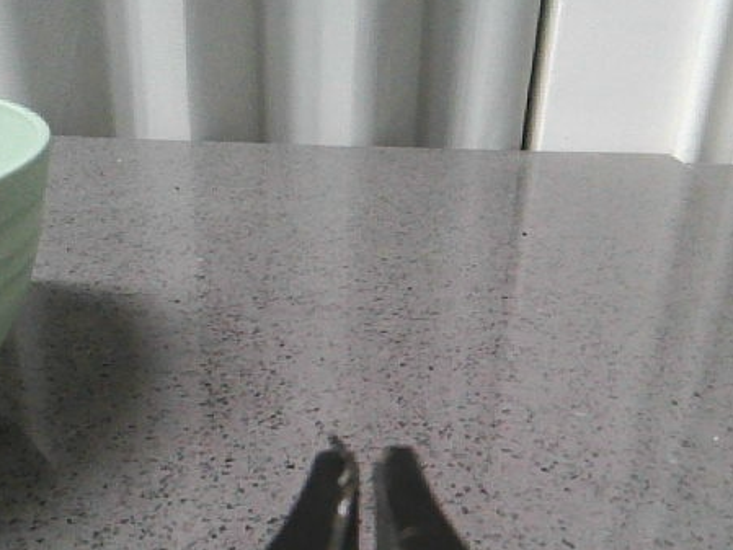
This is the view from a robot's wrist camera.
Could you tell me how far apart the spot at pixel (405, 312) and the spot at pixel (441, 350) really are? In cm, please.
4 centimeters.
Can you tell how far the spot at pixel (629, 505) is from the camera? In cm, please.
25 centimeters.
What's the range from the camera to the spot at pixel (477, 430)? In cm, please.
29 centimeters.
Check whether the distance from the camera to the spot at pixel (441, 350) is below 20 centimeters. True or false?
False.
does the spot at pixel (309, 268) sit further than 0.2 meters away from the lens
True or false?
True.
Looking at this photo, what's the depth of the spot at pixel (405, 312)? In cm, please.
37 centimeters.
